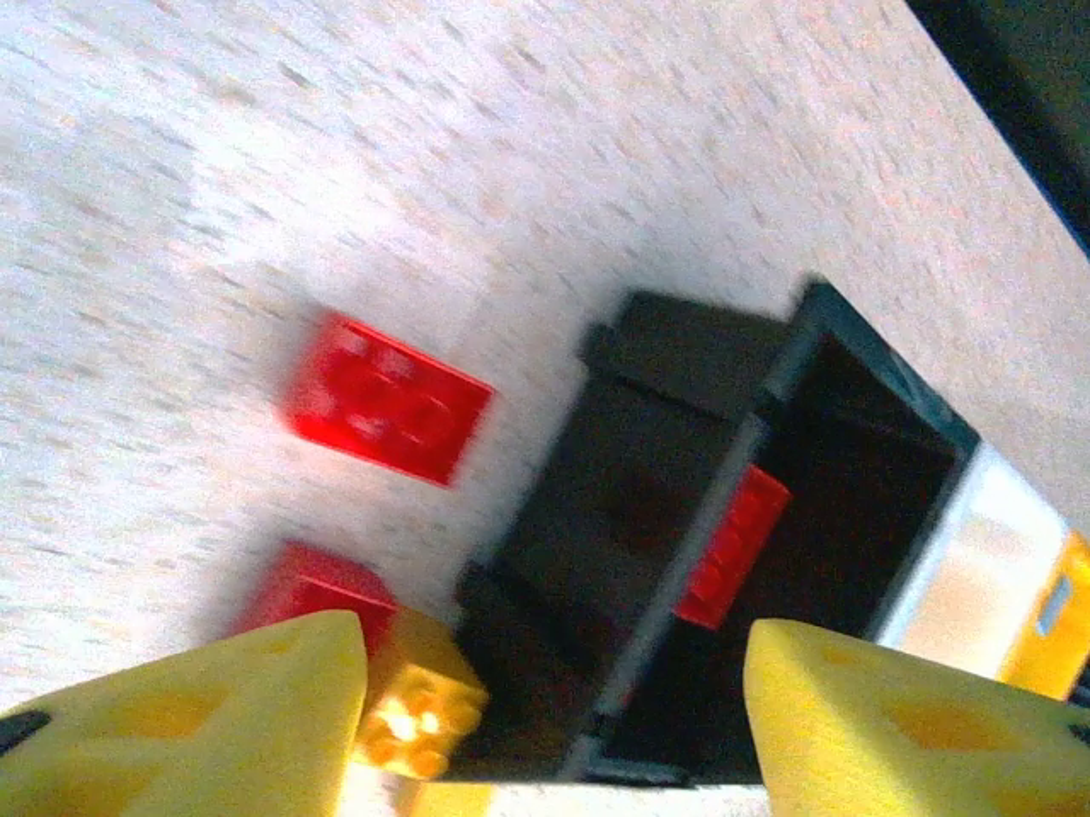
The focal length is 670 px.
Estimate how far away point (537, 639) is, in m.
0.186
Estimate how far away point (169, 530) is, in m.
0.174
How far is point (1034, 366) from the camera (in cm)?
41.1
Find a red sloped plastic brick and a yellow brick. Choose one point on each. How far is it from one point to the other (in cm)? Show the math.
Red sloped plastic brick: pixel (368, 399), depth: about 16.9 cm
Yellow brick: pixel (426, 698), depth: about 18.3 cm
Difference in the image plane: about 8.4 cm
Depth difference = 18.3 - 16.9 = 1.4 cm
Distance = sqrt(difference in the image plane^2 + depth difference^2) = sqrt(8.4^2 + 1.4^2) = 8.5 cm
